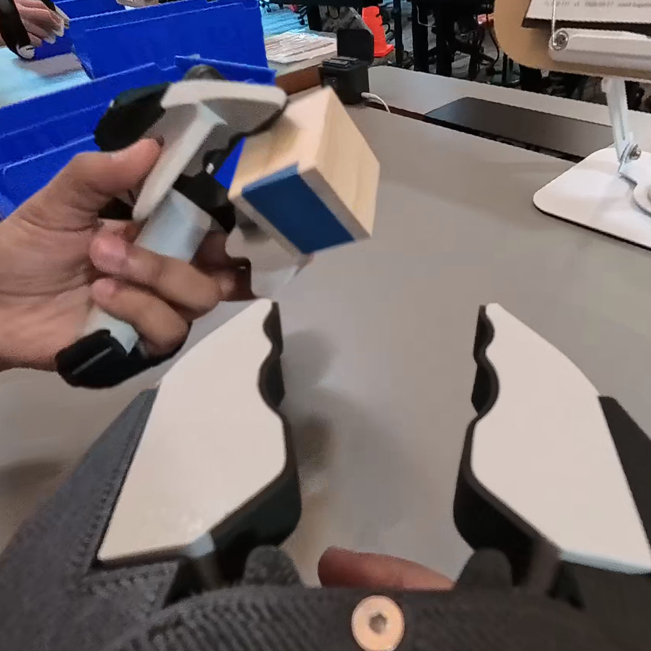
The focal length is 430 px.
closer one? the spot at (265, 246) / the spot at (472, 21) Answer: spot at (265, 246)
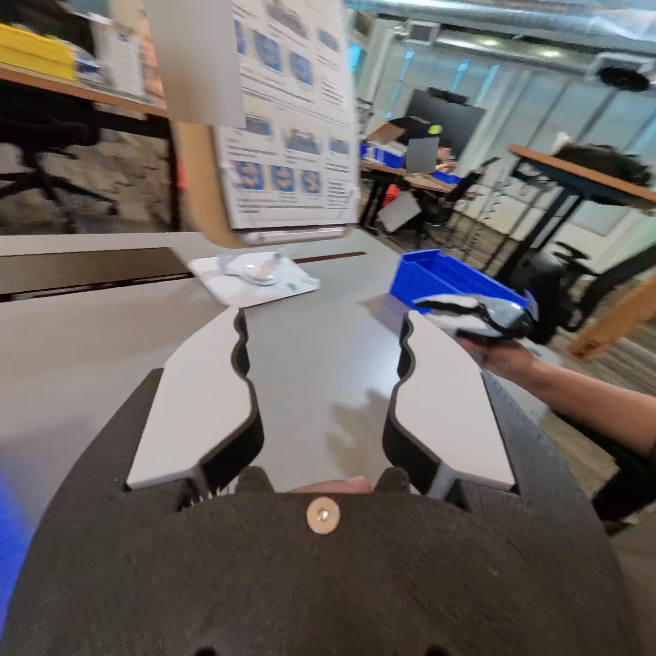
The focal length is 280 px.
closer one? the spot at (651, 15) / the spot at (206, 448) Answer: spot at (206, 448)
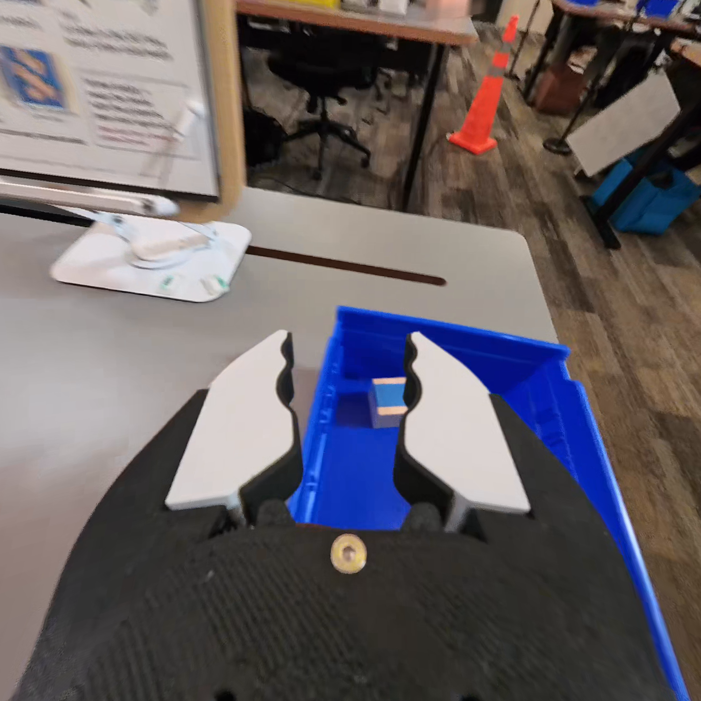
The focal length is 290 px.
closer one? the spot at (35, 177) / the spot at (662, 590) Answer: spot at (35, 177)
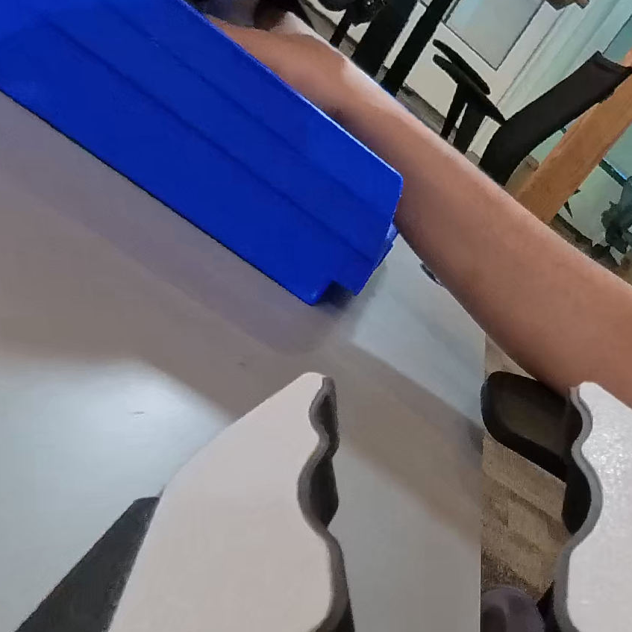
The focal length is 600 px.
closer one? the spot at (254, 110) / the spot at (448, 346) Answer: spot at (254, 110)
